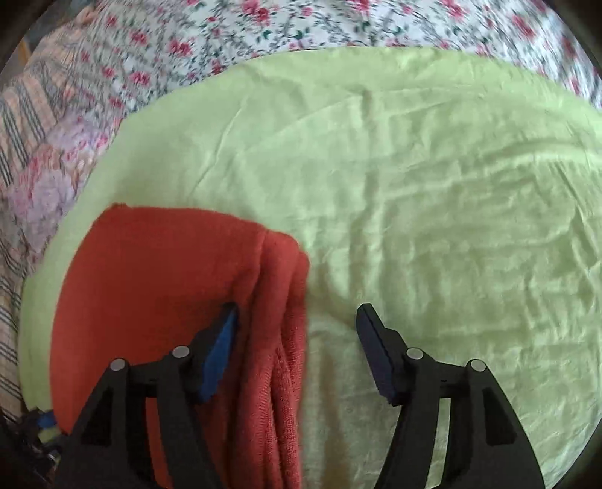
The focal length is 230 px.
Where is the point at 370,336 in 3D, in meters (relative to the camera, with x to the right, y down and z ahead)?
(0.032, 0.040, 0.094)

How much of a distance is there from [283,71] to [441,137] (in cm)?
22.1

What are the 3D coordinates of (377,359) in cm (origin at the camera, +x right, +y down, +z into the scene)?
(3.2, 4.6, 8.3)

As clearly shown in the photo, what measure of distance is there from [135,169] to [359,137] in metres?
0.313

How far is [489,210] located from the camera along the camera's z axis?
0.391 ft

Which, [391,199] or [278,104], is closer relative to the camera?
[391,199]

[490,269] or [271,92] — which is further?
[271,92]

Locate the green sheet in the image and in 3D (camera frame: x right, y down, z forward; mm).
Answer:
(432, 207), at (93, -28, 140)

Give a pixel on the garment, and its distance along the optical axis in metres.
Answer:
[158,278], 0.118 metres

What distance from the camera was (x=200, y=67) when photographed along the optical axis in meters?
0.298

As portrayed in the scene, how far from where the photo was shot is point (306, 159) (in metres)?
0.191

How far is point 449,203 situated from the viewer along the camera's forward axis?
0.136 metres

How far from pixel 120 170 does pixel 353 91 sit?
369mm

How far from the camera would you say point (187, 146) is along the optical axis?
0.243 meters

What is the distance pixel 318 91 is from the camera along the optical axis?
21.5 cm

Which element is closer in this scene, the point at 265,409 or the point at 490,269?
the point at 265,409

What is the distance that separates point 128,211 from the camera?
0.164 meters

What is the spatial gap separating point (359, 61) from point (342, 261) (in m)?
0.266

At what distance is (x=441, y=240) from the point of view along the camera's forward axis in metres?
0.126
